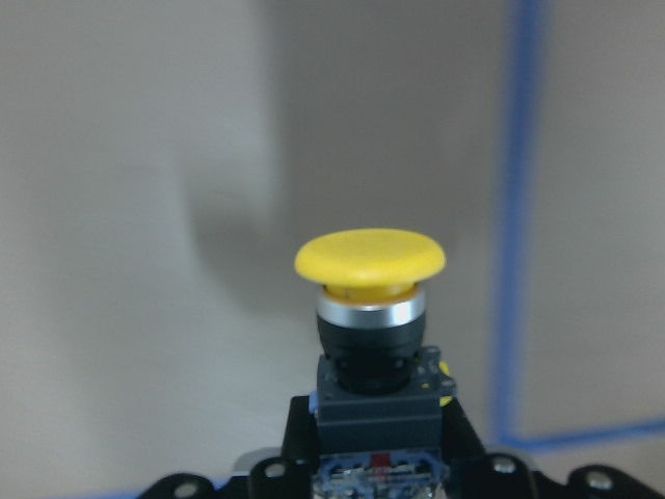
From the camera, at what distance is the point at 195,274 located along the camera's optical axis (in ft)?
0.778

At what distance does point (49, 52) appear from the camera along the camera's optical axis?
198 millimetres

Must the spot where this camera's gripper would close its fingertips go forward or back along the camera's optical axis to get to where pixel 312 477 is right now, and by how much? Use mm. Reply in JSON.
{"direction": "back", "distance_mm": 25}

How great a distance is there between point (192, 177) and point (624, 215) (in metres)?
0.219

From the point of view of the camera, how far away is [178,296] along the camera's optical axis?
24.0 cm

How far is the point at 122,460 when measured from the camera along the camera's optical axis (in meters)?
0.268

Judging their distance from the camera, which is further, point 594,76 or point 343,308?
point 594,76

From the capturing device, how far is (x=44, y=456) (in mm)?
261

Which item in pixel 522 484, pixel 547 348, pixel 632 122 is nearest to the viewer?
pixel 522 484

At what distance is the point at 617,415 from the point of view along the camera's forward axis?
280mm

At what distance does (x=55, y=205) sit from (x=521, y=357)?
24.5 centimetres

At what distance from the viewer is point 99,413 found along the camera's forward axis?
256mm

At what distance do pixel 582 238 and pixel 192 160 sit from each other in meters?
0.199

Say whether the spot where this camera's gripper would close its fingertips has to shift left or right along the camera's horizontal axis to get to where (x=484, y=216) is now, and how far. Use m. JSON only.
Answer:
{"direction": "right", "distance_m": 0.062}

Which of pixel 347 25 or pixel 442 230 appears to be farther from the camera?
pixel 442 230

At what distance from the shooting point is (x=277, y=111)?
21.7cm

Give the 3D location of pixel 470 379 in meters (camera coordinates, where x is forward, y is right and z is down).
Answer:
(0.261, 0.072, 0.071)

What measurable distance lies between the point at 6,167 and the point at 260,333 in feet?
0.454

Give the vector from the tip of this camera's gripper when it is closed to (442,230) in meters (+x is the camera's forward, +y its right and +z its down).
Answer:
(0.081, 0.041, -0.068)

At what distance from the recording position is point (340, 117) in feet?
0.723

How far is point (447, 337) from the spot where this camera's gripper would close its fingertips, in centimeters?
10.8

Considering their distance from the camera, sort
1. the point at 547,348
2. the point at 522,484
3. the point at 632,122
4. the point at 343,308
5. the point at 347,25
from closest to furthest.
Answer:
1. the point at 522,484
2. the point at 343,308
3. the point at 347,25
4. the point at 632,122
5. the point at 547,348

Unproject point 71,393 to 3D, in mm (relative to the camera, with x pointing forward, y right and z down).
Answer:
(250, -139, 76)

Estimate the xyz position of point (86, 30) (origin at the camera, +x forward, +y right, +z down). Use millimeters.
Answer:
(197, -103, -90)

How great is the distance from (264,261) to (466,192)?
0.105m

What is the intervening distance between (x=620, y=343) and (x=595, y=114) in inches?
4.97

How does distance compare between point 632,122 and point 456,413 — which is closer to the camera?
point 456,413
